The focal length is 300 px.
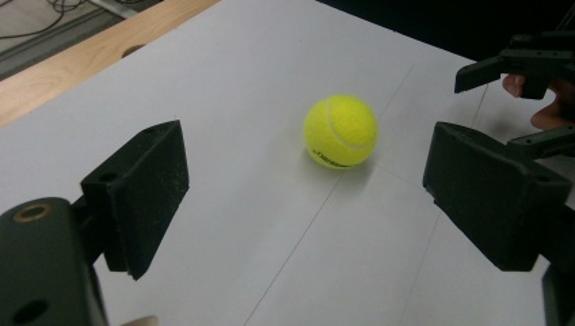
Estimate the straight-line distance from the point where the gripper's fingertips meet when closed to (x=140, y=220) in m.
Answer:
0.06

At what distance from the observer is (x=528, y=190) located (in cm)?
6.5

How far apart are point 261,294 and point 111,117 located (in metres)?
0.23

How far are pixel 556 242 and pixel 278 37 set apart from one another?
40.6cm

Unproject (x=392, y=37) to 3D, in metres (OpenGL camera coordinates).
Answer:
(0.156, 0.187, -0.435)

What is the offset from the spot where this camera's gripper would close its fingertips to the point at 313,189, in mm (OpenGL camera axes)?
(20, -29, -164)

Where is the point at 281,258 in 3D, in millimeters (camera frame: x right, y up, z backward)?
(-5, -76, -233)

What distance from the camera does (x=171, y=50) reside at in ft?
1.24

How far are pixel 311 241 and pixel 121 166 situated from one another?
7.56 inches

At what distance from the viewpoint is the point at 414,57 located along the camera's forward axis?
40.8 centimetres

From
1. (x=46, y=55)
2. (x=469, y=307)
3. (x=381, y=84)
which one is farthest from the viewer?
(x=46, y=55)

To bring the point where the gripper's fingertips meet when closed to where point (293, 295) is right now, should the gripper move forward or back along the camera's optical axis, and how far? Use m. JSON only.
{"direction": "forward", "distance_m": 0.110}

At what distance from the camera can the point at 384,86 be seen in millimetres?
368

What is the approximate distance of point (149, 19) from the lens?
0.45m

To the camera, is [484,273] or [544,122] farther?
[544,122]

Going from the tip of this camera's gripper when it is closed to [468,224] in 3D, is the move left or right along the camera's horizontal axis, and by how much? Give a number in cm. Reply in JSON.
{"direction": "right", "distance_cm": 4.7}

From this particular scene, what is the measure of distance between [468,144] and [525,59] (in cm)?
24.6

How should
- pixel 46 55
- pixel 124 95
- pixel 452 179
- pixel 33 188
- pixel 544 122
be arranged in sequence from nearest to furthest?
1. pixel 452 179
2. pixel 33 188
3. pixel 544 122
4. pixel 124 95
5. pixel 46 55

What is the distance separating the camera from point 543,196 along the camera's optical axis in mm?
65

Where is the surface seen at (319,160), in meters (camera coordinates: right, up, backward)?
(0.029, 0.002, -0.262)

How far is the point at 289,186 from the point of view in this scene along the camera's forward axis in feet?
0.89

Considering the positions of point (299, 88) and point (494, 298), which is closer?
point (494, 298)

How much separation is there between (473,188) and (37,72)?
1.567 ft

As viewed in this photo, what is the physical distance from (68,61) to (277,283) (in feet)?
1.28

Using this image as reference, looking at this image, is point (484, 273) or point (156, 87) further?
point (156, 87)

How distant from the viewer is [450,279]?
0.23m

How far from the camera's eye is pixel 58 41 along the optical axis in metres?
1.45
